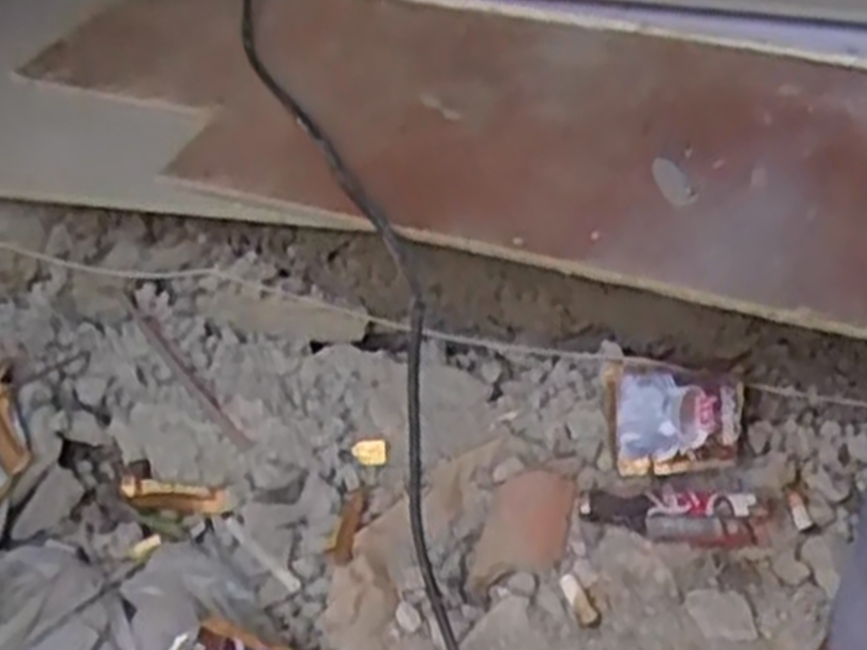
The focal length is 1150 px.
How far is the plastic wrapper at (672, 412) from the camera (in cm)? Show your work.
Edge pixels: (606, 418), (742, 418)
Physical size ≈ 8.4 cm
Size in the image = 742 - 606 = 136 px
Distance from the camera = focal length × physical size / size in the image = 1150 × 8.4 / 136 = 71.0 cm
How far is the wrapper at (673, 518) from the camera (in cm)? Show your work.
Edge pixels: (578, 507), (766, 517)
Physical size ≈ 11.2 cm
Size in the image = √((766 - 578)² + (517 - 507)²) = 188 px
Distance from the camera = focal length × physical size / size in the image = 1150 × 11.2 / 188 = 68.5 cm
